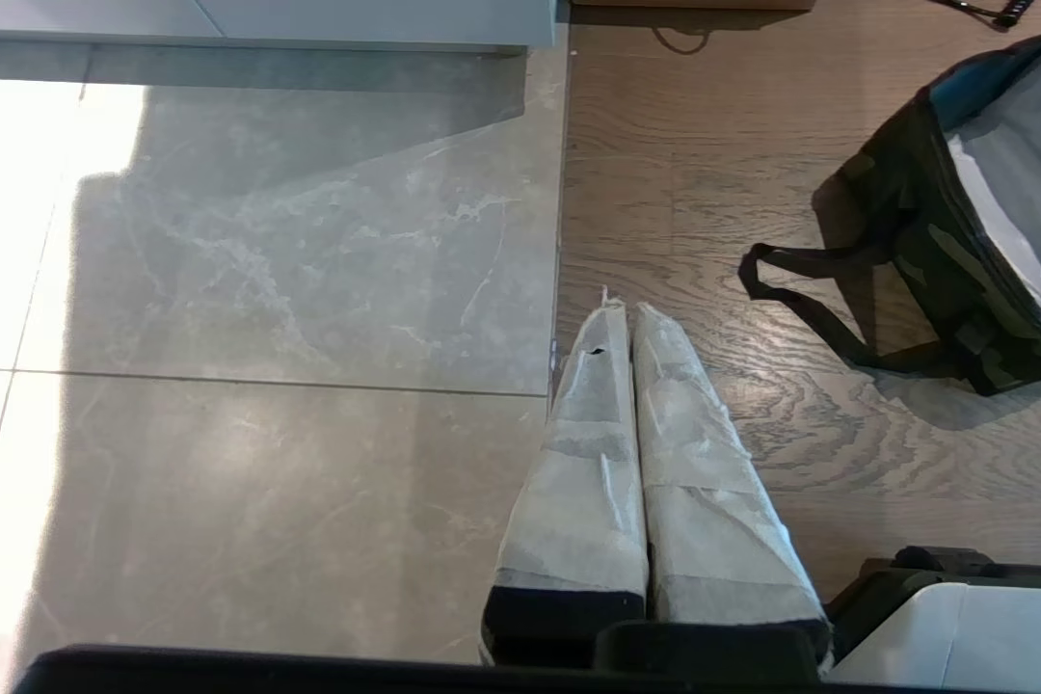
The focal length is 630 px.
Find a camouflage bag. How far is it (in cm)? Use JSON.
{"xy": [1015, 179], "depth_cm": 70.1}
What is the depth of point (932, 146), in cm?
55.8
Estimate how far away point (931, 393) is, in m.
0.672
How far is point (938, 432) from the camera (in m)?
0.663
